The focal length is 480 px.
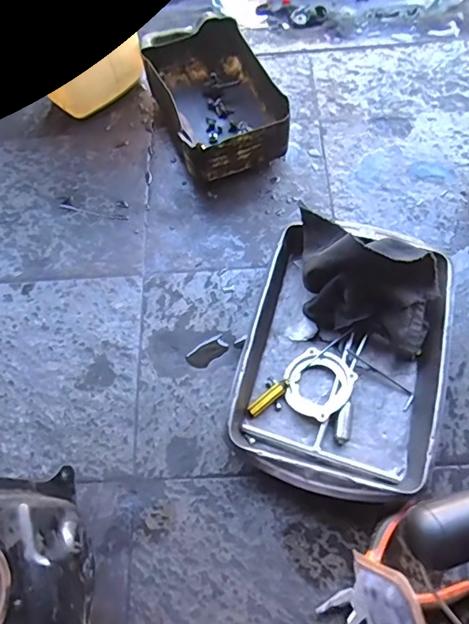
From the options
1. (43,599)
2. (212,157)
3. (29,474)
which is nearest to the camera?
(43,599)

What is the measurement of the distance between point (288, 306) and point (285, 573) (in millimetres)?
335

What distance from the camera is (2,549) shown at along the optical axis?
401mm

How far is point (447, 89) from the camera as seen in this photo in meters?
0.848

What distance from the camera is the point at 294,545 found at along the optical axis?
1.825 feet

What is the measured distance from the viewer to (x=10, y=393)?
0.651 metres

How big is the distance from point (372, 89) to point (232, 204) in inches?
13.79

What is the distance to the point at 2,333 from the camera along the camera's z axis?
27.27 inches

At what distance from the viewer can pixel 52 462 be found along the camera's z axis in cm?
60.8

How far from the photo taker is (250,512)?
574 mm

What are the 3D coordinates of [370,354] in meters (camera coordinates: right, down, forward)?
(0.182, 0.057, 0.643)

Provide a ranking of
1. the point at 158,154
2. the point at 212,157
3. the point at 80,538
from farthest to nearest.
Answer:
the point at 158,154 → the point at 212,157 → the point at 80,538

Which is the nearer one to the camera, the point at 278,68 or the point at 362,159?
the point at 362,159

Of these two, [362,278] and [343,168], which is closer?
[362,278]

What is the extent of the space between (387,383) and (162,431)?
0.981 feet

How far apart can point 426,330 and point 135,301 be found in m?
0.408

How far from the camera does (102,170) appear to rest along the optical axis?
0.813 m

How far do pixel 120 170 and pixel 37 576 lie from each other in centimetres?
61.5

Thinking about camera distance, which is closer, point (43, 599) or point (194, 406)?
point (43, 599)

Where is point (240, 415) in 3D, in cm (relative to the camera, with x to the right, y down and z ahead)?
(0.7, 13.1, 60.3)

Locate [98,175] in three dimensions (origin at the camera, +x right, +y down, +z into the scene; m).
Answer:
(-0.230, -0.230, 0.809)

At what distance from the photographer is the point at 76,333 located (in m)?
0.686

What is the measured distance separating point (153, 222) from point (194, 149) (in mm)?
130
